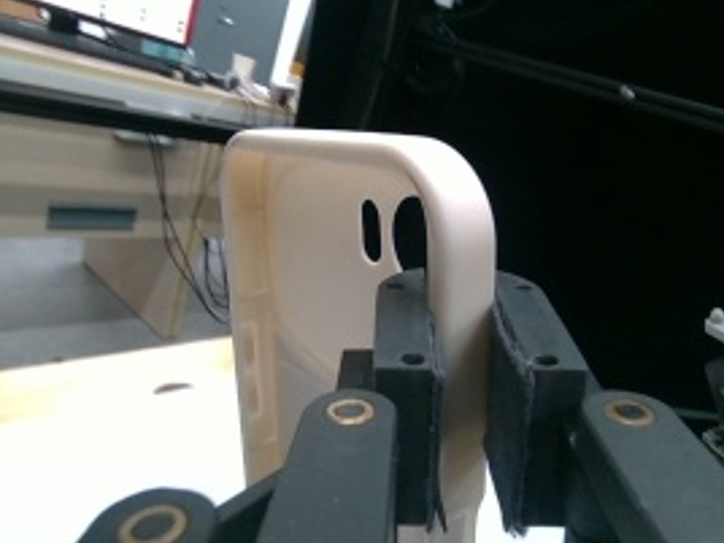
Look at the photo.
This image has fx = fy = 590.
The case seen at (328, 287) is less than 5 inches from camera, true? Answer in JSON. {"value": false}
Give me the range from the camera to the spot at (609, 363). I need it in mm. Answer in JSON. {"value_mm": 1224}
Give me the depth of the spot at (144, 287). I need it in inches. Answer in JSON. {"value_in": 72.9}
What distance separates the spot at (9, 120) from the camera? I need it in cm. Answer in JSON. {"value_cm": 127.0}
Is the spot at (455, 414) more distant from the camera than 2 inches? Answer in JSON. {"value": true}
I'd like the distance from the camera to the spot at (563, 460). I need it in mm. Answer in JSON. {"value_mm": 77}
